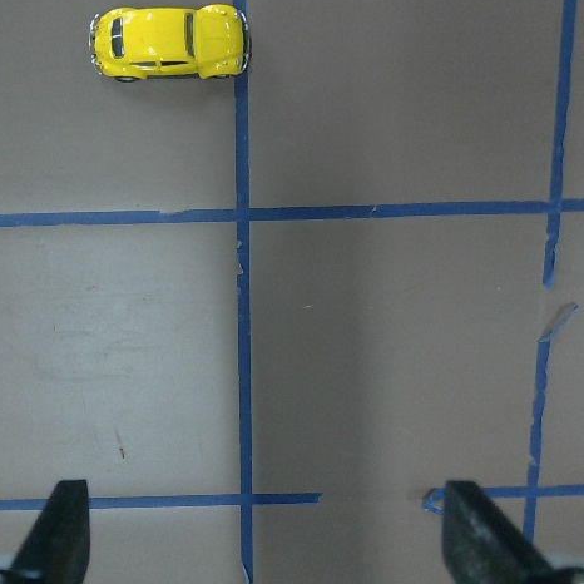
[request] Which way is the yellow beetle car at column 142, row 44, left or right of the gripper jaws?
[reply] left
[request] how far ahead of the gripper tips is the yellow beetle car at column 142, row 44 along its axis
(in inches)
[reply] 10.2
